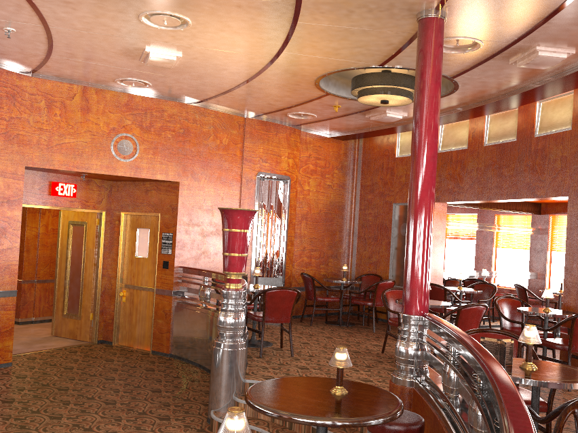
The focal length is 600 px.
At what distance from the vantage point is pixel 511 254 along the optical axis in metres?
10.6

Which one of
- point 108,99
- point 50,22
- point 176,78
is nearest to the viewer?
point 50,22

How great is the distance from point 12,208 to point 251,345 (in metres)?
3.34

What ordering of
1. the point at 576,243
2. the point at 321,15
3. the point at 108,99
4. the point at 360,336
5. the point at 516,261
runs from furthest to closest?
the point at 516,261
the point at 360,336
the point at 108,99
the point at 576,243
the point at 321,15

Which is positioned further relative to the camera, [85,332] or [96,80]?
[85,332]

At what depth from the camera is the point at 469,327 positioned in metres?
6.25

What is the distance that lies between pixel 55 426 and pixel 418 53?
441 cm

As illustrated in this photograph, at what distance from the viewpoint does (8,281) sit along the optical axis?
7.28 metres

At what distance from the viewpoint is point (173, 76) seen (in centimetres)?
722

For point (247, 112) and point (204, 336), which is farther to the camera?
point (247, 112)

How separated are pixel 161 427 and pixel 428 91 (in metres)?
3.71

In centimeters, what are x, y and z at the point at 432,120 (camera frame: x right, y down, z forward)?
(110, -73, 462)

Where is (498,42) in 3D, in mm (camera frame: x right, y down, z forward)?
(1842, -1529, 5284)

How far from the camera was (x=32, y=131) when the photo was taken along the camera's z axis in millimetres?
7464

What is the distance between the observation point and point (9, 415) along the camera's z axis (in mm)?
5516

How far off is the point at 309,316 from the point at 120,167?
4.24m

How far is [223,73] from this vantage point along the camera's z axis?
6.92 metres

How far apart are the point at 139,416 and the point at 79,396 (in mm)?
922

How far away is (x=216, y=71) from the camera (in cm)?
685

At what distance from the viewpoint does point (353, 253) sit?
11.0 m

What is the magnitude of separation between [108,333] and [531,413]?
719cm

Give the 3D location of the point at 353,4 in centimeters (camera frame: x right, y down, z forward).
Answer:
(49, -163, 464)

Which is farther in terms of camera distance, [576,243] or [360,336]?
[360,336]
